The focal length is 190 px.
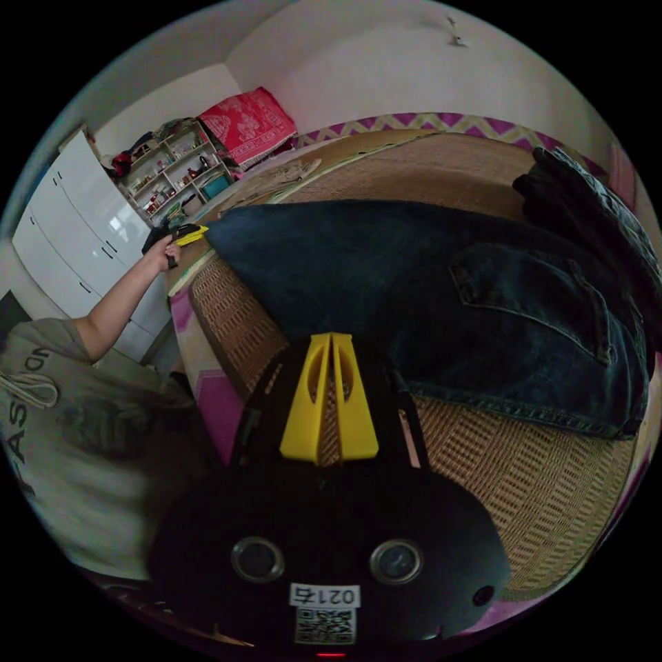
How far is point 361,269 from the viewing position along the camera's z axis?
0.301 m

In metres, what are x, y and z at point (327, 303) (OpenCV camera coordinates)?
(-0.007, -0.051, 0.295)

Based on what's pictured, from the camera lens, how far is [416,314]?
23.0cm

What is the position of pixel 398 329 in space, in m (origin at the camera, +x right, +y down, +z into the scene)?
(0.082, -0.009, 0.233)

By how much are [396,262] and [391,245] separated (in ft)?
0.147

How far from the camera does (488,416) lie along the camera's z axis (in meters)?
0.177

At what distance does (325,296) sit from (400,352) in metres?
0.146

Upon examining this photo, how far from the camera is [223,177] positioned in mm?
2133

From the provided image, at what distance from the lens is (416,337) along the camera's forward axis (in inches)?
8.63

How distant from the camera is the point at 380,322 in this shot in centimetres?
24.8

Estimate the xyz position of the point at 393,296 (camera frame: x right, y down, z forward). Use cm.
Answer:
(8.5, -5.4, 25.7)

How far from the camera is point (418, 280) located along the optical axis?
0.828ft

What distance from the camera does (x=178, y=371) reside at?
0.579 metres

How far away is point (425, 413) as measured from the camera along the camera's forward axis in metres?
0.208
